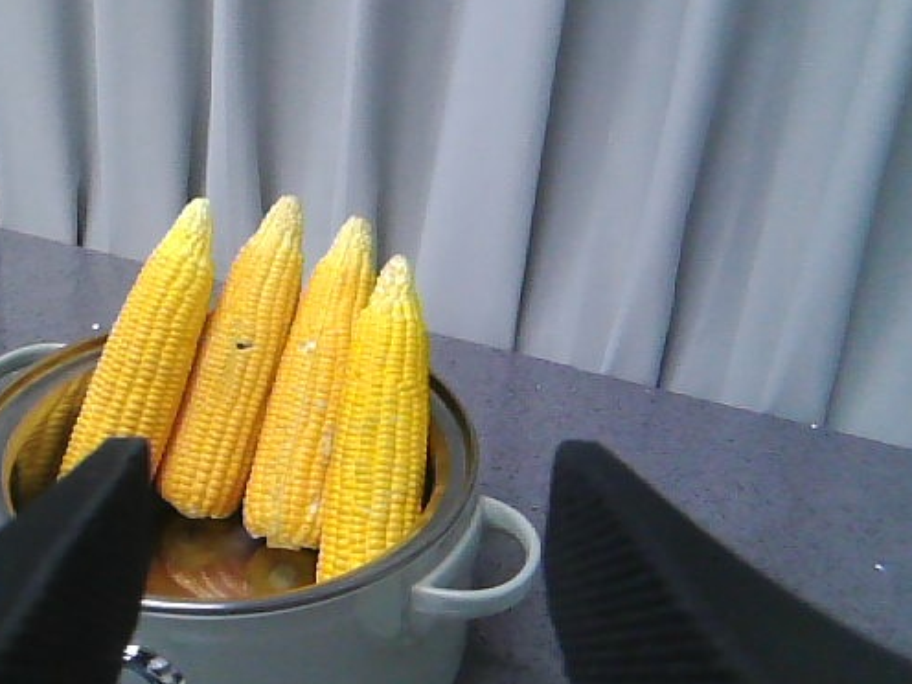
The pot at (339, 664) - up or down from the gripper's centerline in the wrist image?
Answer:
down
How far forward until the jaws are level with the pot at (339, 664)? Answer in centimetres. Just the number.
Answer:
16.9
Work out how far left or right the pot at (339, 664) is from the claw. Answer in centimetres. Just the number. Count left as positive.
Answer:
0.5
